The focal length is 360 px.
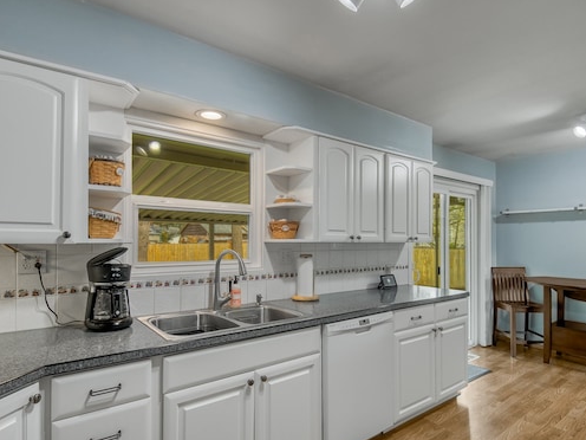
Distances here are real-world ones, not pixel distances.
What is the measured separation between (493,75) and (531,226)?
9.53 ft

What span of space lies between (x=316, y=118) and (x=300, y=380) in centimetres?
178

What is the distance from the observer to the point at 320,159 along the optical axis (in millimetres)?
2522

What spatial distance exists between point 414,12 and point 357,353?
6.26 feet

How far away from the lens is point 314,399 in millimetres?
1979

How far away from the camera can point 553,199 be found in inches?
174

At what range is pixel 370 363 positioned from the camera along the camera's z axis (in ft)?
7.38

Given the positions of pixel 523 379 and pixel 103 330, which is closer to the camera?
pixel 103 330

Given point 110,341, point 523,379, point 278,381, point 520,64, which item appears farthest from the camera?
point 523,379

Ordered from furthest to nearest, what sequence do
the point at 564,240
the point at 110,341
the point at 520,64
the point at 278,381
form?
the point at 564,240
the point at 520,64
the point at 278,381
the point at 110,341

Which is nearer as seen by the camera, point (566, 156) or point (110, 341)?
point (110, 341)

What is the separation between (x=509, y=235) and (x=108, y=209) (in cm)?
483

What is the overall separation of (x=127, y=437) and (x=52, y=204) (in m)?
1.00

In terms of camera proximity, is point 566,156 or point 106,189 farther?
point 566,156

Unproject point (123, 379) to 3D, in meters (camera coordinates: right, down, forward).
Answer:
(-0.67, 0.63, 1.41)

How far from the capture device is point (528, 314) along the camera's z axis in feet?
14.5

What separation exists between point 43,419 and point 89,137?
46.5 inches

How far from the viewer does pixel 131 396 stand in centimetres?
144

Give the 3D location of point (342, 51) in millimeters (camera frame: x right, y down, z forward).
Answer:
(303, -1029, 2227)

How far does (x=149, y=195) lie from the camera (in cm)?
219

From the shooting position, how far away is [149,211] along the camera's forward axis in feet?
7.23

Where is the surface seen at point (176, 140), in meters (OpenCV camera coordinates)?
(-0.73, -0.50, 2.29)

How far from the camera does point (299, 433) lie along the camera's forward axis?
1.90 metres
